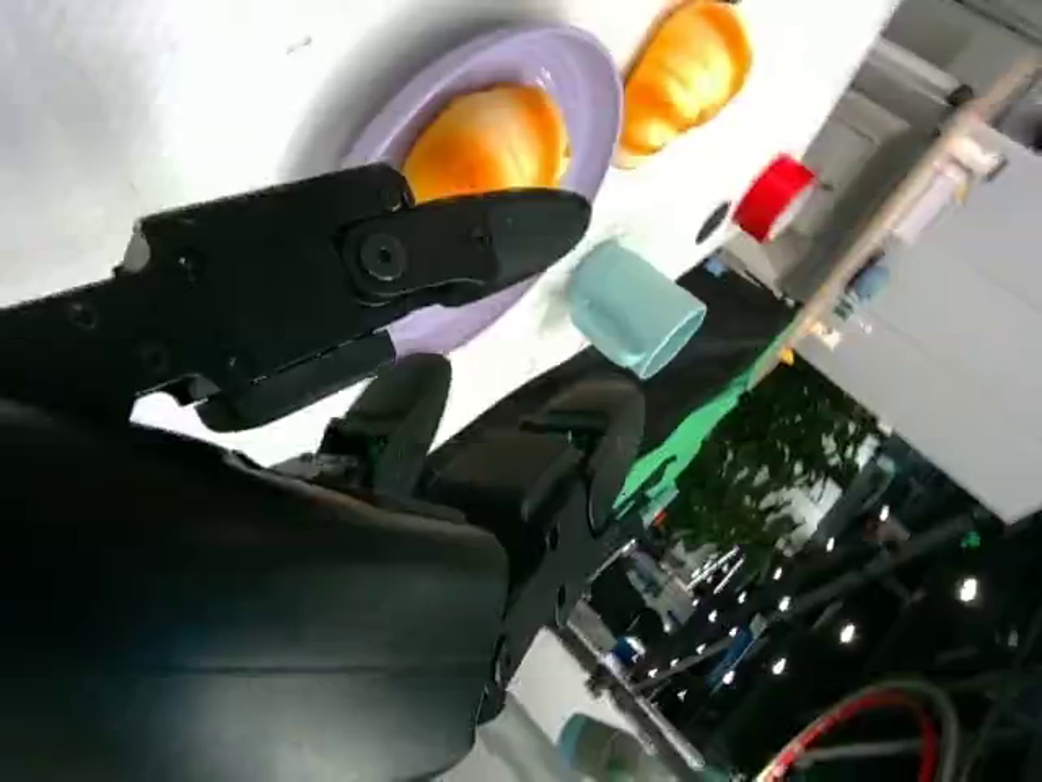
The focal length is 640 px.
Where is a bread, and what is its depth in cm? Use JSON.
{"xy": [484, 142], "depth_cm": 26.0}
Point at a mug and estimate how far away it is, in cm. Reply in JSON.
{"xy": [634, 308], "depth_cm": 49.4}
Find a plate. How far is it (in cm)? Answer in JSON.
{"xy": [591, 90], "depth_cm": 32.0}
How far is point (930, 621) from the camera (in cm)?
396.3
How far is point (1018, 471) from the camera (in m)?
2.347
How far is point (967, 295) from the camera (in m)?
2.149
